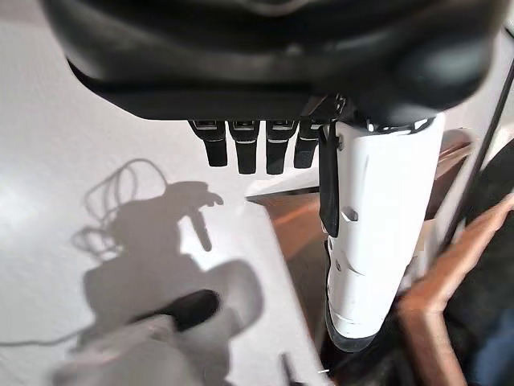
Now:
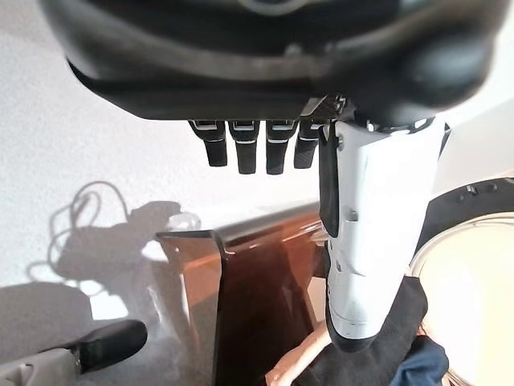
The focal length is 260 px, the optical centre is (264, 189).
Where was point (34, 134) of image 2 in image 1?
[137, 128]
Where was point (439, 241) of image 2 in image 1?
out of view
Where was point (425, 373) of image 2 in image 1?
out of view
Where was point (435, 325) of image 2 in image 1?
out of view
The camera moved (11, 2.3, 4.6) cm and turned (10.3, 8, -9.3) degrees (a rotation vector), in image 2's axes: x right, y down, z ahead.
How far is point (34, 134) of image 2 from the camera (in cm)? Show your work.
Same point in image 1: (137, 128)
Lens distortion: small
With the camera's turn undone = (137, 128) rotated by (-10.3, -8, 9.3) degrees = (103, 149)
Shift in x = 103 − 34 = 69 px
Pixels from centre = 103 − 264 = -161 px
Depth = (focal length × move right − pixels from centre × move ahead) / shift = (260 × 11 − (-161) × 4.6) / 69 = (2860 − (-740.6)) / 69 = 3600.6 / 69 = 52.2 cm
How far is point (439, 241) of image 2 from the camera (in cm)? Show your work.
Same point in image 1: out of view, so can't triangulate
Estimated depth ≈ 39.5 cm
